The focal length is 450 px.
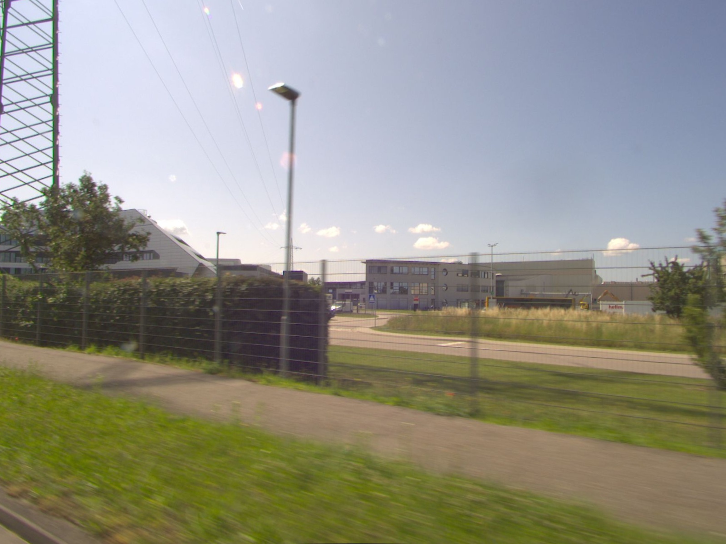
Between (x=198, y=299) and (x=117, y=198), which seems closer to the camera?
(x=198, y=299)

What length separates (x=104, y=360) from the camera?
9.08 meters

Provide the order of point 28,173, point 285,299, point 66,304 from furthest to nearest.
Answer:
point 28,173 → point 66,304 → point 285,299

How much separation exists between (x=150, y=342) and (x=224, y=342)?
3.04 m

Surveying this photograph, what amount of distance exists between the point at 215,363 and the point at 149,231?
11.1m

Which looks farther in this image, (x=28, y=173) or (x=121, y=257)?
(x=28, y=173)

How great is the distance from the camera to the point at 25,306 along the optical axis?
43.1 feet

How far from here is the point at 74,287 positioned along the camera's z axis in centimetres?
1268

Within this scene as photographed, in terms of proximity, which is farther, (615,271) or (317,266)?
(317,266)

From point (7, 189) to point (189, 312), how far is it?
26.4 metres

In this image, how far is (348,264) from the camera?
7064 mm

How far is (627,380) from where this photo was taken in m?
12.5

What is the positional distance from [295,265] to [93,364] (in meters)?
4.67

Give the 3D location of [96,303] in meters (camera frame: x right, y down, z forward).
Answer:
(-7.24, 0.81, 11.93)

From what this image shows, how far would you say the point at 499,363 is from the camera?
16066mm

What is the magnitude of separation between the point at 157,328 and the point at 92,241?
7.03 metres

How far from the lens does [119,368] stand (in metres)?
8.28

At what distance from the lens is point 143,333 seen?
9.84m

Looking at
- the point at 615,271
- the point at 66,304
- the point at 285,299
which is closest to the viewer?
the point at 615,271

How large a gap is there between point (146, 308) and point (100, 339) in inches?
116

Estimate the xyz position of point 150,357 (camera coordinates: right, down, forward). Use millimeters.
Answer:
(-4723, 1827, 9747)

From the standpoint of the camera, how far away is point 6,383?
6.19 m

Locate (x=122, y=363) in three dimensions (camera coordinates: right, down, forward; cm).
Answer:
(-484, 178, 883)
